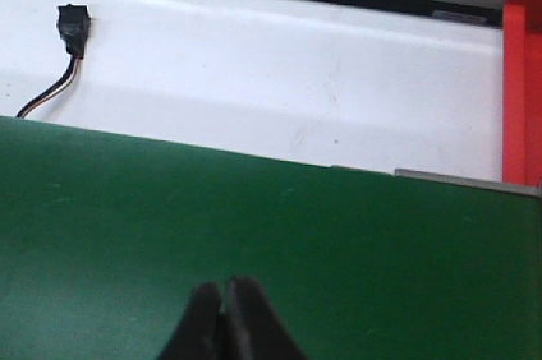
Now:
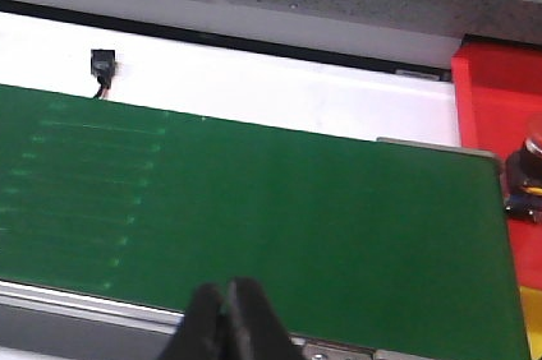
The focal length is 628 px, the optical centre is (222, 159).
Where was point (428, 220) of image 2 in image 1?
[454, 296]
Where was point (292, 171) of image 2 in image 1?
[290, 227]
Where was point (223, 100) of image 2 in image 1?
[218, 69]
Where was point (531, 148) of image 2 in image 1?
out of view
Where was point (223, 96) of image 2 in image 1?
[218, 63]
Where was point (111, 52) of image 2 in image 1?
[83, 10]
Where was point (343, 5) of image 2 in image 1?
out of view
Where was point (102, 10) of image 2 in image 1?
out of view
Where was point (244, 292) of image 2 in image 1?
on the gripper
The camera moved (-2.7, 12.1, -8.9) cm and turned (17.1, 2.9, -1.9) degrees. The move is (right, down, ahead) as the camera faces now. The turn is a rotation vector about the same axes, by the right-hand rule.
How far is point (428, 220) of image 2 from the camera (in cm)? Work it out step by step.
Same point in image 1: (454, 296)
Lens distortion: small
Corrected for the turn = (454, 296) rotated by (-17.1, -2.9, 1.9) degrees = (436, 517)
Shift in y = 517 - 220 = 297 px
Pixels from centre = 517 - 159 = 358 px
Depth = (focal length * move down - pixels from centre * move ahead) / shift = (628 * 12.1 - 358 * (-8.9)) / 297 = (7598.8 - (-3186.2)) / 297 = 10785 / 297 = 36.3 cm
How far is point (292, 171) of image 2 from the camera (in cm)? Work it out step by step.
Same point in image 1: (290, 227)
Lens distortion: small
Corrected for the turn = (290, 227) rotated by (-17.1, -2.9, 1.9) degrees = (256, 430)
Shift in y = 430 - 171 = 259 px
Pixels from centre = 430 - 159 = 271 px
Depth = (focal length * move down - pixels from centre * move ahead) / shift = (628 * 12.1 - 271 * (-8.9)) / 259 = (7598.8 - (-2411.9)) / 259 = 10010.7 / 259 = 38.7 cm
